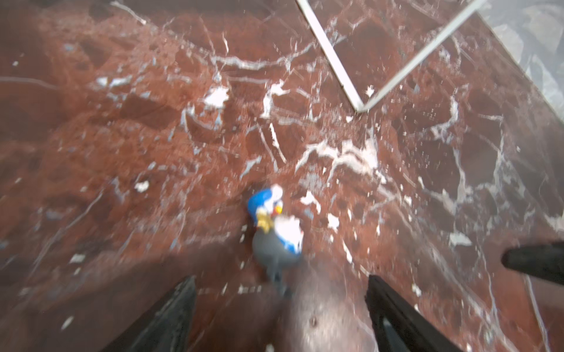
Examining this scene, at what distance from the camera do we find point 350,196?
6.31 inches

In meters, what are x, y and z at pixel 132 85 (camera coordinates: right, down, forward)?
(-0.101, -0.057, 0.134)

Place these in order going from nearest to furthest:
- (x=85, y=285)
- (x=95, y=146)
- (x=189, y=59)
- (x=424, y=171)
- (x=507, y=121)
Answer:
(x=85, y=285), (x=95, y=146), (x=189, y=59), (x=424, y=171), (x=507, y=121)

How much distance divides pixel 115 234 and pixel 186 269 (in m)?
0.04

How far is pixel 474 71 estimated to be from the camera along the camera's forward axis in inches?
12.09

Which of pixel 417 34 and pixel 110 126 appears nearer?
pixel 110 126

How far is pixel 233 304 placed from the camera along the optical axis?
0.367 ft

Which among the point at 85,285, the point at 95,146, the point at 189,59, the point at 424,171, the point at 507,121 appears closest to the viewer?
the point at 85,285

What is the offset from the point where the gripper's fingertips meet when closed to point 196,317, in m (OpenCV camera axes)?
(-0.044, 0.020, 0.011)

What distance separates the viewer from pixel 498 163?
244 mm

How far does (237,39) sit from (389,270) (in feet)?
0.72

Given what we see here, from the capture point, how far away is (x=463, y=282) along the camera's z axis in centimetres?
16.8

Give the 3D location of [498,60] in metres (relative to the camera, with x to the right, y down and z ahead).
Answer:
(0.387, -0.191, 0.351)

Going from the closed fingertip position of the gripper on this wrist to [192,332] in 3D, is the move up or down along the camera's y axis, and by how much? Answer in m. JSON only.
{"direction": "down", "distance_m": 0.026}

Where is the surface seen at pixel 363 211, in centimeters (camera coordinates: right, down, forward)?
(6.6, 2.7, 15.9)

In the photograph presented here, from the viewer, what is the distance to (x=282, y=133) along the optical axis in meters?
0.16

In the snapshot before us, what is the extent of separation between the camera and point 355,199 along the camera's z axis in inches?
6.34

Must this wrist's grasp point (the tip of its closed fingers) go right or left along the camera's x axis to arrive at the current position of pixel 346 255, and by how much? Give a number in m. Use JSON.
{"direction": "right", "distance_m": 0.048}

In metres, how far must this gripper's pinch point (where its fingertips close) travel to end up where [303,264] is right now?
0.04

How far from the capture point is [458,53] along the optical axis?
1.010ft

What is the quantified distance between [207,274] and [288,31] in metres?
0.21

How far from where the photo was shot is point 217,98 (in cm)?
15.1

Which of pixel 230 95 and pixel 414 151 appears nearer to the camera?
pixel 230 95

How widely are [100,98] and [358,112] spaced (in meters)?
0.20

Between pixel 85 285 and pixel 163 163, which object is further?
pixel 163 163

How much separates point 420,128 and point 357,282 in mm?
175

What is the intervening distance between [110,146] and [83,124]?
0.02 metres
